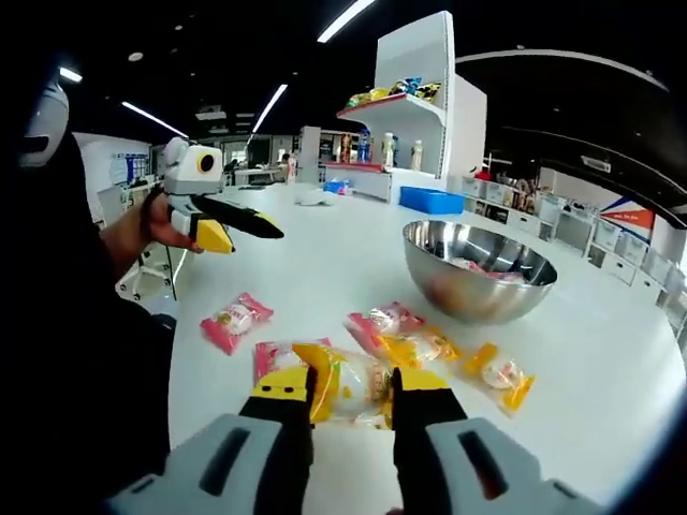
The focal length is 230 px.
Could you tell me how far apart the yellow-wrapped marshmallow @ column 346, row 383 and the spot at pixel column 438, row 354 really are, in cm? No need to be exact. Looks like 13 cm.
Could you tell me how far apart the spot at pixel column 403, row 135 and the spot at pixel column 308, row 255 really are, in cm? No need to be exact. Looks like 114 cm.
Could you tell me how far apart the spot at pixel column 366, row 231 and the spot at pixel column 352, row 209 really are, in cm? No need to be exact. Looks like 27 cm.
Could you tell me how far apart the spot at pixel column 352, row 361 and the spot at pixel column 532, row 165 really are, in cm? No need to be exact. Looks like 691 cm.
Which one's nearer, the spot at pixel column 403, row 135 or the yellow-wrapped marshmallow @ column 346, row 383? The yellow-wrapped marshmallow @ column 346, row 383 sits closer.
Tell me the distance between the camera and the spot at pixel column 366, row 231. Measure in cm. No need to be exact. Roughly 56 cm.
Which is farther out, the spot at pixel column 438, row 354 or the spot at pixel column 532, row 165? The spot at pixel column 532, row 165 is further away.
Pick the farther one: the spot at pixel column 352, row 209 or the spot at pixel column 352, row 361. It would be the spot at pixel column 352, row 209.
